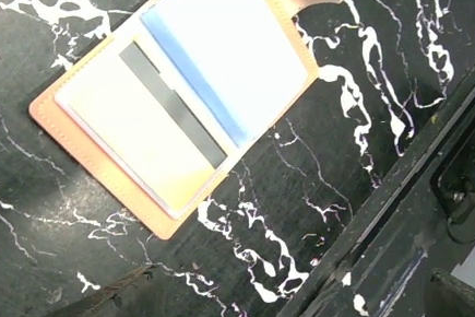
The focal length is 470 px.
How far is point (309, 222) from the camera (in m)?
0.363
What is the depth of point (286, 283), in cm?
36.3
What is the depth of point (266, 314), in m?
0.358
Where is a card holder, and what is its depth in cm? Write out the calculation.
Location: (158, 110)
Edge pixels: (140, 8), (268, 129)
Apparent size = sqrt((268 - 140)^2 + (129 - 8)^2) = 176 px
Actual size ≈ 10.2 cm
Depth = focal length * actual size / apparent size = 470 * 10.2 / 176 = 27.2 cm
